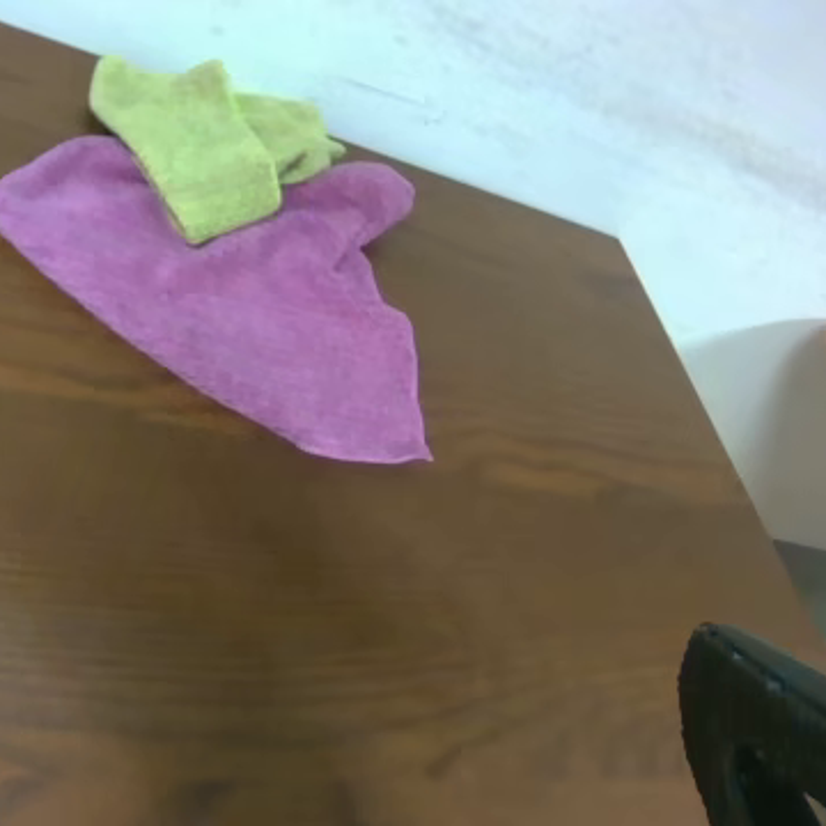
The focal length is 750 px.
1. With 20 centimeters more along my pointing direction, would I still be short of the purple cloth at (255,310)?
Yes.
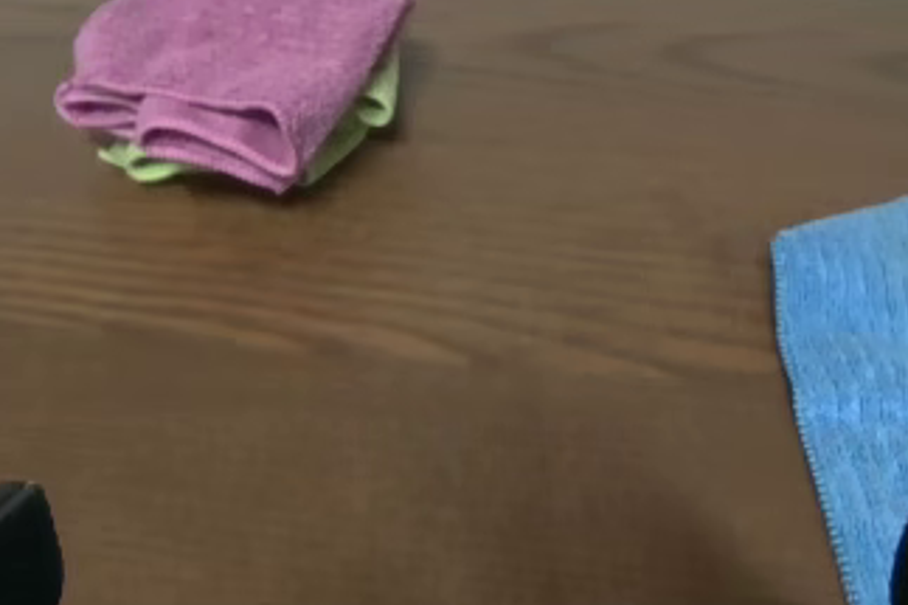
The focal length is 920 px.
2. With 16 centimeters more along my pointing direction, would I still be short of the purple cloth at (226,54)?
Yes.
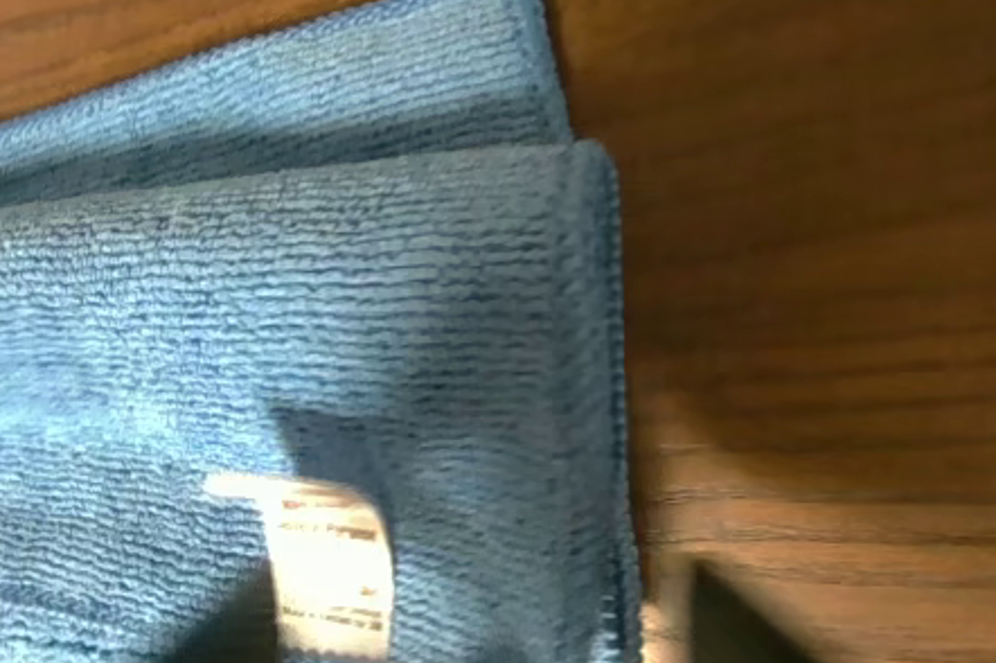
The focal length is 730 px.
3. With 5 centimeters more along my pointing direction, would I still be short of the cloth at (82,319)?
No.
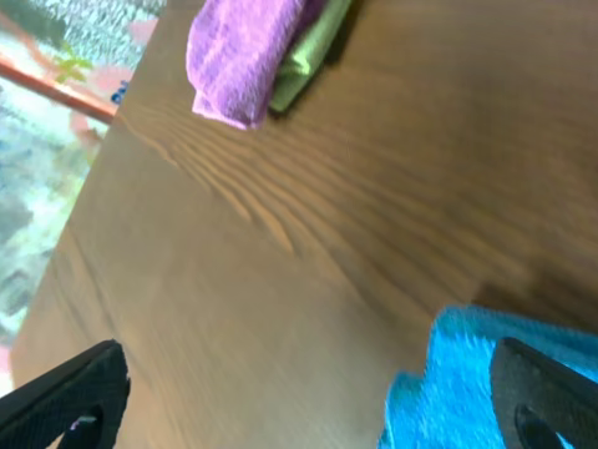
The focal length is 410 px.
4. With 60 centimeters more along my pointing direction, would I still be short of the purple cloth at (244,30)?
No.
